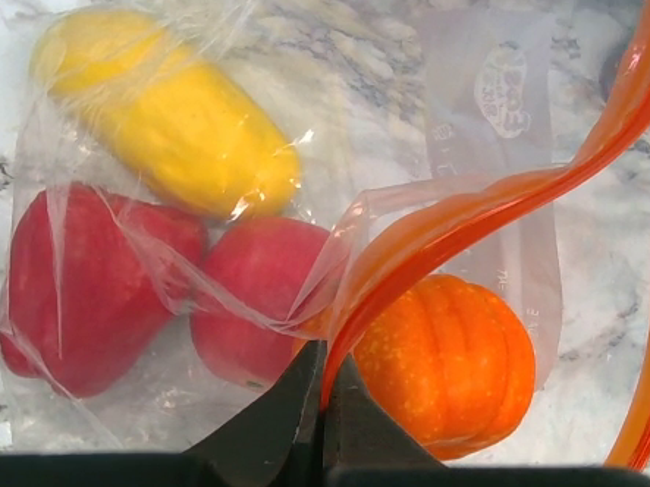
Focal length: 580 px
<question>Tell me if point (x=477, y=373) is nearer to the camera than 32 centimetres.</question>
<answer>yep</answer>
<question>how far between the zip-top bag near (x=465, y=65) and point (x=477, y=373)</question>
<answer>Approximately 219 millimetres.</answer>
